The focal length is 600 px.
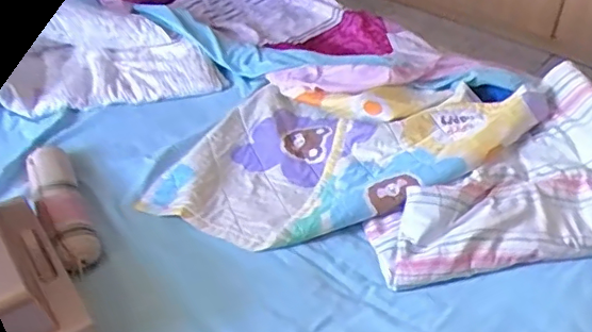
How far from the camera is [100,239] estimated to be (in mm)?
1104

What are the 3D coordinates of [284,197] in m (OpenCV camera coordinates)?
(-0.022, 0.062, 1.169)

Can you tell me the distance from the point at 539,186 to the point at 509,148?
10.7 centimetres

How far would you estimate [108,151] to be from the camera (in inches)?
50.73

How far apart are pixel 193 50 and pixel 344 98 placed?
0.412 metres

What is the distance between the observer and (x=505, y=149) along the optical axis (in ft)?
4.006

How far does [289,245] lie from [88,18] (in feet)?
2.621

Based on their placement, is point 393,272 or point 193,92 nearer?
point 393,272

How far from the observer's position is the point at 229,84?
150.9 cm

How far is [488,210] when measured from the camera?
43.39 inches

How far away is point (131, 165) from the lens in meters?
1.268

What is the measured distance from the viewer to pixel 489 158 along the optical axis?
121.1 centimetres

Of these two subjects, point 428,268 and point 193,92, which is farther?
point 193,92

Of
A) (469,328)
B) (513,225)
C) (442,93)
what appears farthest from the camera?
(442,93)

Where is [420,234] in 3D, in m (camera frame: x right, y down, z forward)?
(0.225, 0.125, 1.081)

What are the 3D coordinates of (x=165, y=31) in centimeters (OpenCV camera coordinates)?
(-33.3, -34.4, 152.3)

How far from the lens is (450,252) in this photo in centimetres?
105.1

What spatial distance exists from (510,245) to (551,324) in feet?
0.496

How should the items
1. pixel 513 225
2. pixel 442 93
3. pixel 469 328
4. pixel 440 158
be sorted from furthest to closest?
1. pixel 442 93
2. pixel 440 158
3. pixel 513 225
4. pixel 469 328

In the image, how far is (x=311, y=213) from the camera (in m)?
1.136

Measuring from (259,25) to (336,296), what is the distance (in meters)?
0.975

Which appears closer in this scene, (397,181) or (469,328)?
(469,328)

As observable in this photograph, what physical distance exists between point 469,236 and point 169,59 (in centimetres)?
84.7
